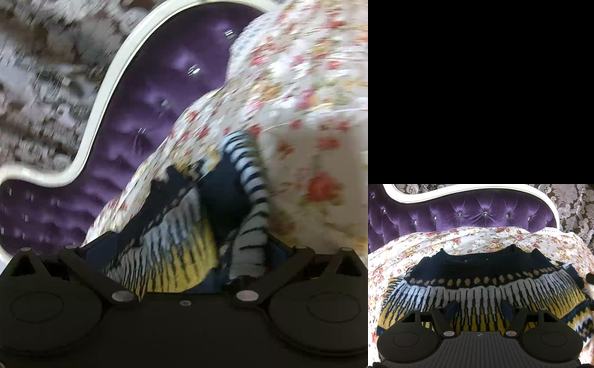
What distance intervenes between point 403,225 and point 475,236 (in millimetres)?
317

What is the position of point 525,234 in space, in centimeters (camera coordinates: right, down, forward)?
(16.5, -15.9, 33.3)

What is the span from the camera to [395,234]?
31.7 centimetres

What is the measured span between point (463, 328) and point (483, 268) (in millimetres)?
104

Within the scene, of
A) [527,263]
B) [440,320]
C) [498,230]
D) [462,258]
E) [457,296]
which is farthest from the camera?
[498,230]

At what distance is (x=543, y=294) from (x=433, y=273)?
0.606 feet

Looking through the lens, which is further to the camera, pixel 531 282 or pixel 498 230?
pixel 498 230

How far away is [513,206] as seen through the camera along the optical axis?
304mm

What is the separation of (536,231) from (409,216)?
0.535 meters

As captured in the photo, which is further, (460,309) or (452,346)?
(460,309)

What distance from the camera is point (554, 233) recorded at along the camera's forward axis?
1.165 ft

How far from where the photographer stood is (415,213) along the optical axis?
0.298m

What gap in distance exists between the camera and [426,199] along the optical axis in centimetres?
27.9

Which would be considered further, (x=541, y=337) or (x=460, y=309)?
(x=460, y=309)

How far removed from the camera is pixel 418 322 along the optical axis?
0.217 ft

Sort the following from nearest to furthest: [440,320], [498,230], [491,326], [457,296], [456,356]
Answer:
[456,356] → [440,320] → [491,326] → [457,296] → [498,230]

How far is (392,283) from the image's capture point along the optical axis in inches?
5.70

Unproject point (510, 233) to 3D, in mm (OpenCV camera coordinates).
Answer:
(102, -150, 321)

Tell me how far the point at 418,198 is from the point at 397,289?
0.378 m

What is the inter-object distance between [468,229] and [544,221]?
1.086 feet

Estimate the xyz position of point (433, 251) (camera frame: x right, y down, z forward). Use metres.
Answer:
(-0.111, -0.065, 0.235)

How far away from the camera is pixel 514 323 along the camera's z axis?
7.1cm

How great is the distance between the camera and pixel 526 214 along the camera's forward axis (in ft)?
1.065
